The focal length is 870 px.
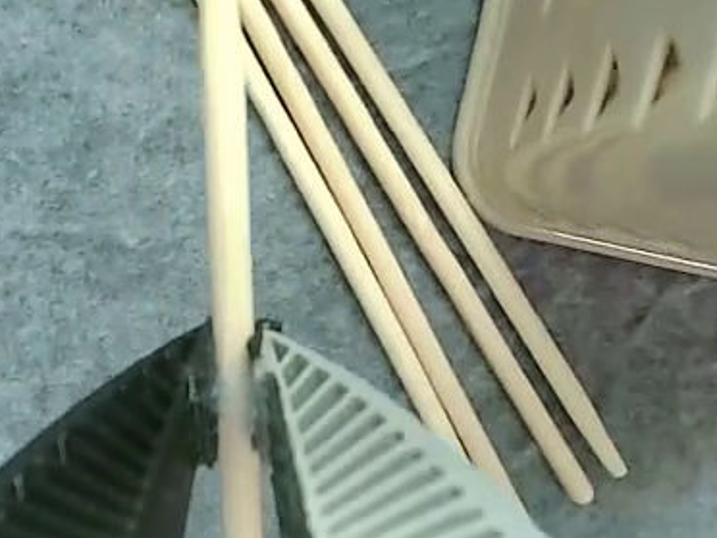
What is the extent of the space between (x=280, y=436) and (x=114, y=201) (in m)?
0.10

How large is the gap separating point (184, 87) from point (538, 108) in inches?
2.94

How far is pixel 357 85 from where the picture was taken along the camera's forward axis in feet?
0.63

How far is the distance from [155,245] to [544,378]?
0.09 meters

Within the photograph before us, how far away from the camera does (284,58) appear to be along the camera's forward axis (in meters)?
0.19

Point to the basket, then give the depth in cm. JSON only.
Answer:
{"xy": [690, 89], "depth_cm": 11.6}

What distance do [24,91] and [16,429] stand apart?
2.86 inches

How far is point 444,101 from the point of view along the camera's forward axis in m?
0.20

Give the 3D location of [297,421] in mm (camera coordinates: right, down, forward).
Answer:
(-7, 18, 105)

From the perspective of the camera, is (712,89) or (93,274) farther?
(93,274)

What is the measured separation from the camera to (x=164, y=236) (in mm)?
187

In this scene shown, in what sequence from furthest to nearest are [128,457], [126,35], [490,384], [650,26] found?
[490,384], [126,35], [650,26], [128,457]

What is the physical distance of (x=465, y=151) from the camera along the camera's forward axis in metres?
0.20

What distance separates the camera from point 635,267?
210mm

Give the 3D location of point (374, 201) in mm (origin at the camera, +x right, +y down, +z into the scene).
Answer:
(4, -15, 196)

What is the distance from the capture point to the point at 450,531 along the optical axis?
8.8cm

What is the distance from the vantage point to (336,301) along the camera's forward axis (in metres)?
0.20

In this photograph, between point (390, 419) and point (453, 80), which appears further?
point (453, 80)
